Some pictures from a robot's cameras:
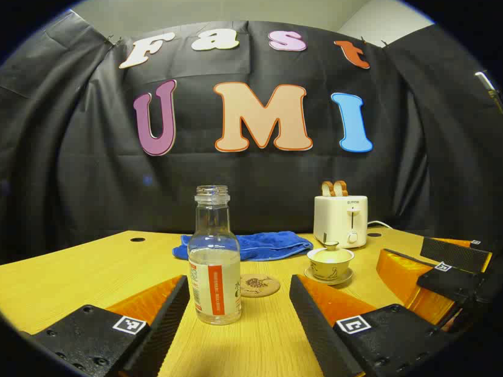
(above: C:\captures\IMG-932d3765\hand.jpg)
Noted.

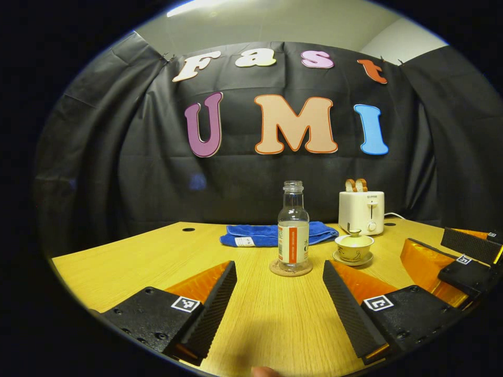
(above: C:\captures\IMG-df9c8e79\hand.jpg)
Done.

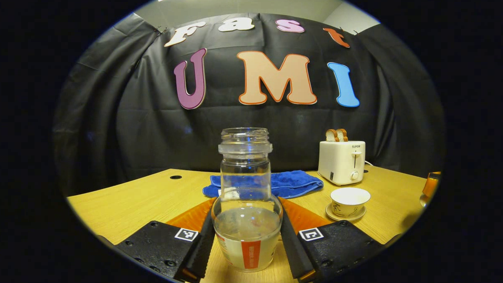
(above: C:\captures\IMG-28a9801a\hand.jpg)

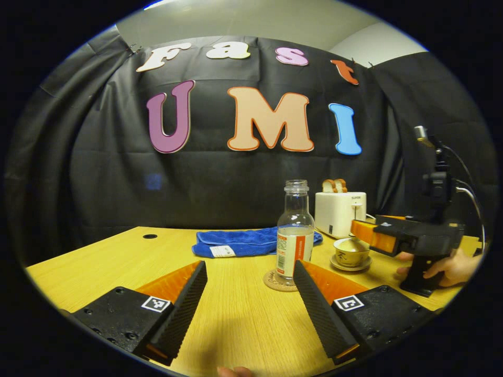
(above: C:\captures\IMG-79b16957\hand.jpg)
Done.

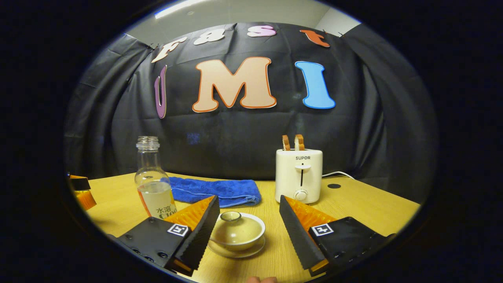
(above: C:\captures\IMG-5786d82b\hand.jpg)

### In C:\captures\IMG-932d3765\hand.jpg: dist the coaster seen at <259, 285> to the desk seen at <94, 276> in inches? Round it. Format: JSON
{"answer_in": 13}

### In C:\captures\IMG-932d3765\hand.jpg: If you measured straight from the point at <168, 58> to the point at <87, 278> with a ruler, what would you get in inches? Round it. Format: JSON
{"answer_in": 37}

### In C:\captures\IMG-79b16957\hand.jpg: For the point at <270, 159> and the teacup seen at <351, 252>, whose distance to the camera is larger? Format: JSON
{"answer": "point at <270, 159>"}

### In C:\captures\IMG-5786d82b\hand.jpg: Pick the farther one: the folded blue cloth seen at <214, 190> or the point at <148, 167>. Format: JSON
{"answer": "folded blue cloth seen at <214, 190>"}

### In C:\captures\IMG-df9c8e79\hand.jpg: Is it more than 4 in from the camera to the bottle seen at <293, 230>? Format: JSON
{"answer": true}

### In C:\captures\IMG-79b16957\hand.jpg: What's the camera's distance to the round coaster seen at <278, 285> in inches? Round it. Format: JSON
{"answer_in": 9}

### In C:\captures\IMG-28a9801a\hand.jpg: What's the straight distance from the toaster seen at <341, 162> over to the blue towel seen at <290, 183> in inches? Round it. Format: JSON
{"answer_in": 7}

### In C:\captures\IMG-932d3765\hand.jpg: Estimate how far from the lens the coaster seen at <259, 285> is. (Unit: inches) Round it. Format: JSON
{"answer_in": 12}

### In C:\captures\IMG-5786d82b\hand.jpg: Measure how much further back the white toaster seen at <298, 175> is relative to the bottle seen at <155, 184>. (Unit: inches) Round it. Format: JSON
{"answer_in": 6}

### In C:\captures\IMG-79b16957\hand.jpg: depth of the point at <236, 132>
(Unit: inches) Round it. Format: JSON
{"answer_in": 23}

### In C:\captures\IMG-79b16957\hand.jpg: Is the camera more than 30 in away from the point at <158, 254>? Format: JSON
{"answer": false}

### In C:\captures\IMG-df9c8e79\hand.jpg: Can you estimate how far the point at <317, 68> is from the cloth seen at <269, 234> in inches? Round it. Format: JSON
{"answer_in": 36}

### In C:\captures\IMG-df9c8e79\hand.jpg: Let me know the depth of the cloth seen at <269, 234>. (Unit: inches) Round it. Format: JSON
{"answer_in": 19}

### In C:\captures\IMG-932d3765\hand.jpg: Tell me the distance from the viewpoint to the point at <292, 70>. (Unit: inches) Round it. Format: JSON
{"answer_in": 25}

